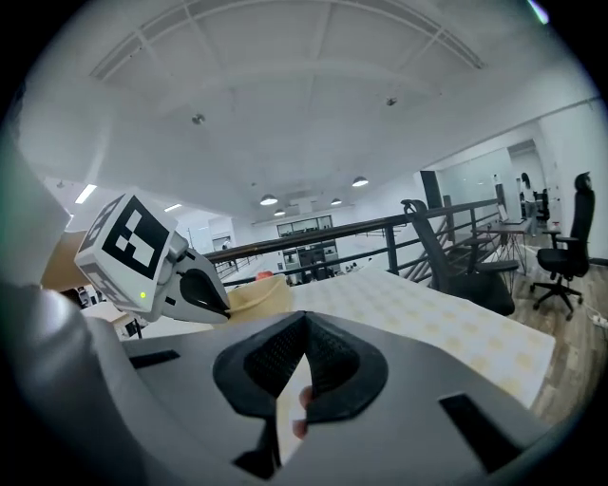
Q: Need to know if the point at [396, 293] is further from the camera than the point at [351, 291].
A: No.
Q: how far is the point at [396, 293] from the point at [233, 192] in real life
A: 15.6 ft.
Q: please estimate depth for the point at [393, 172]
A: 11.8 ft.
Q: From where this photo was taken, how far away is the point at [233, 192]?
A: 13.2 ft.
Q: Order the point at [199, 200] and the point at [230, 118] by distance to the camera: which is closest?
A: The point at [230, 118].
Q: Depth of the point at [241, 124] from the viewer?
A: 6.9 ft.
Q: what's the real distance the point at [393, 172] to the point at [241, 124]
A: 13.4 ft.
